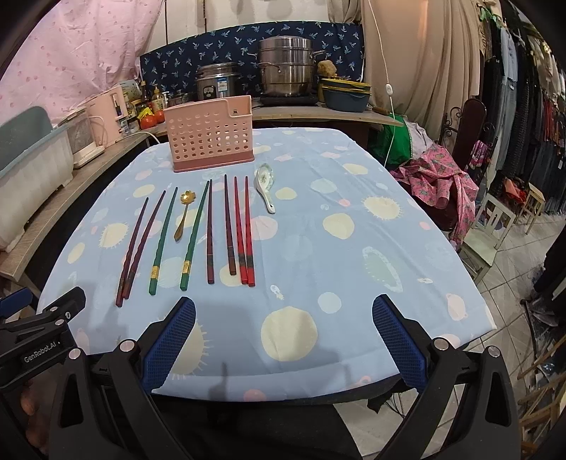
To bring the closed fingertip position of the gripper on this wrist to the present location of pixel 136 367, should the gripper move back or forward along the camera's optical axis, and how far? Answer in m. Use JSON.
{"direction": "back", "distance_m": 0.073}

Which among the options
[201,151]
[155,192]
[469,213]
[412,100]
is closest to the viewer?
[155,192]

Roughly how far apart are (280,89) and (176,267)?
3.187ft

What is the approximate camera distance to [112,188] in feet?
1.340

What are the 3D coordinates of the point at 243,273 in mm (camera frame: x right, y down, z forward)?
(-44, 39, 235)

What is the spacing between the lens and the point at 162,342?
7.4 centimetres

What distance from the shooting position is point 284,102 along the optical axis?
2.937 feet

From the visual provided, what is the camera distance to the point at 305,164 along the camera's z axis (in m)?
0.439

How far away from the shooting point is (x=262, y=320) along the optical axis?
0.649ft

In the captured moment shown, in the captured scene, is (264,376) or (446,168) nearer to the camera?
(264,376)

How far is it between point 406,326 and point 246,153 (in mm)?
455

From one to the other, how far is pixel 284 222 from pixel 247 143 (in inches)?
9.44

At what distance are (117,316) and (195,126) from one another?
0.370m

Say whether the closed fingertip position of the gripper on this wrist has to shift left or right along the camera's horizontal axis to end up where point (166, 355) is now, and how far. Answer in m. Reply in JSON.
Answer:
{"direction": "left", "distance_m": 0.052}

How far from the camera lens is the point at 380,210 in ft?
1.067

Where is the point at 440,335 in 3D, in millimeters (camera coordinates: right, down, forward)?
(167, 104, 174)

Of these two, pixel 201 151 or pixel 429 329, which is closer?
pixel 429 329

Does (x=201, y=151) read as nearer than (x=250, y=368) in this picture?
No

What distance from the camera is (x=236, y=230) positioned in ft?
0.957

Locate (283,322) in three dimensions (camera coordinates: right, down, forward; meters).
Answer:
(-0.001, 0.080, 0.197)

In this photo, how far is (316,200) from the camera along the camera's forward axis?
0.342 metres

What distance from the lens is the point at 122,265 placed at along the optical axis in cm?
24.2

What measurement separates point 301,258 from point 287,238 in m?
0.038

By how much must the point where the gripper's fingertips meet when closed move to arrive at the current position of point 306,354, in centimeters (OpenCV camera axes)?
(1.8, 6.7, 4.5)

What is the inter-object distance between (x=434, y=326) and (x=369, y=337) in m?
0.082

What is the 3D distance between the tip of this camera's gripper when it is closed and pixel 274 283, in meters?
0.102

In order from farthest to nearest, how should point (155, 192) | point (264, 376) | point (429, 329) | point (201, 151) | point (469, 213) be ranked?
point (469, 213)
point (201, 151)
point (155, 192)
point (429, 329)
point (264, 376)
